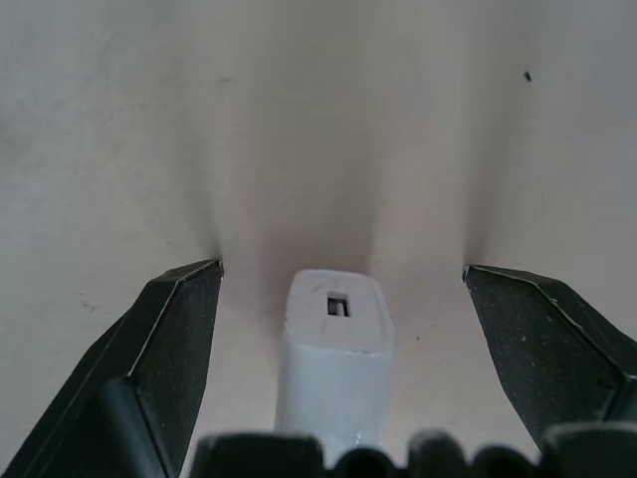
What's the z-distance of the point at (129,93) from the camera?
3.6 inches.
The point at (311,174) farther than the point at (571,356) by?
1.3 inches.
The point at (586,420) and the point at (489,238): how much farther off is the second one?
1.6 inches.
How much further from the lens than the point at (305,326) is the point at (408,288)?
1.1 inches.
Any idea how far the point at (311,174) is from the point at (586,420)?
2.9 inches.
Can you estimate how far the point at (489,238) is from the point at (305,326)?
2.2 inches.
